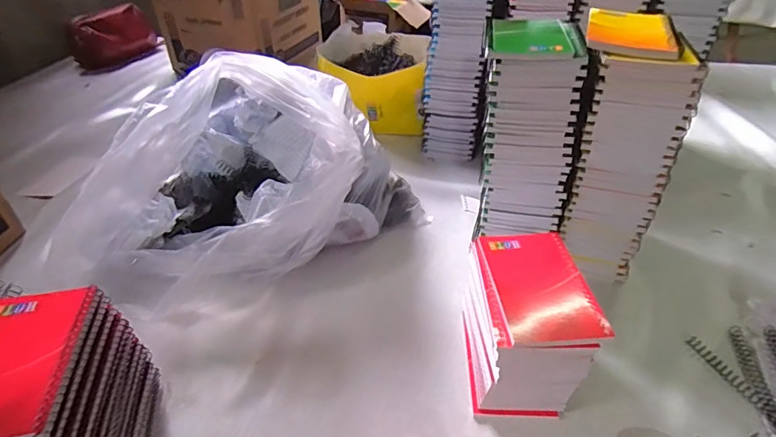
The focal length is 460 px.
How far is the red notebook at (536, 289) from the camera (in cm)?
41.4
